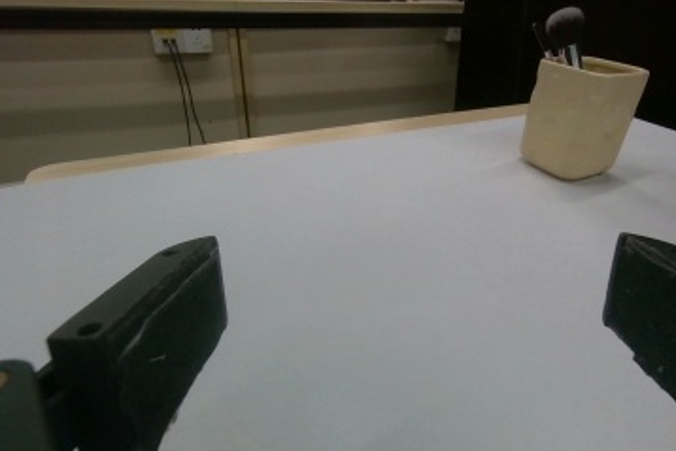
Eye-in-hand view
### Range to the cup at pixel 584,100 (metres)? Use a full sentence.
The cup at pixel 584,100 is at a depth of 0.377 metres.

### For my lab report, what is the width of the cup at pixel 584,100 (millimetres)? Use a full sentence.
A grasp on the cup at pixel 584,100 requires a jaw opening of about 96 millimetres.

